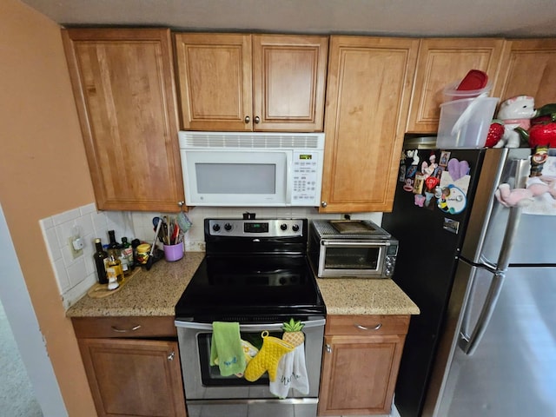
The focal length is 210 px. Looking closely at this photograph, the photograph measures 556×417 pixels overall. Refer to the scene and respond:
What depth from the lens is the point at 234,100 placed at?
1135mm

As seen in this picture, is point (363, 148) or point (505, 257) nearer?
point (505, 257)

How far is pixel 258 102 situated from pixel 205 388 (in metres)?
1.59

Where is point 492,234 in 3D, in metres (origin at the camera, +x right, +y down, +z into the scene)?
(0.90, 0.11, 0.88)

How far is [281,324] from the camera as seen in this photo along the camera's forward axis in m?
1.05

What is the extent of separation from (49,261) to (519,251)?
2.07m

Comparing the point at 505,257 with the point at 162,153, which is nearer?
the point at 505,257

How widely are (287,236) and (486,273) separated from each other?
104 centimetres

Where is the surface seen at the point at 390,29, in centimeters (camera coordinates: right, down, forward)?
(57, -90, 106)

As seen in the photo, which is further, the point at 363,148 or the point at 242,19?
the point at 363,148

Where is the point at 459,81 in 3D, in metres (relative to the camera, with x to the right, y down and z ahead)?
(0.97, -0.68, 1.13)

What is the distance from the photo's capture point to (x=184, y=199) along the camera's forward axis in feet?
4.17

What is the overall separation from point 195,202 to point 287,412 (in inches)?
52.3

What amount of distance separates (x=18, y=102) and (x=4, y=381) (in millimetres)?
2148

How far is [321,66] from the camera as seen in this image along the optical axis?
1.11 metres

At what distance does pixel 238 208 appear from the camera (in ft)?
5.24

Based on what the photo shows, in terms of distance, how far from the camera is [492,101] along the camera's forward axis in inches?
38.2

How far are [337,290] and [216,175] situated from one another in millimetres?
954

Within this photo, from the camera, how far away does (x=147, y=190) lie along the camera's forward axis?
1254mm

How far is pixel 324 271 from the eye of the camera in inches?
50.3

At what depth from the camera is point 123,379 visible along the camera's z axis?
3.73 feet
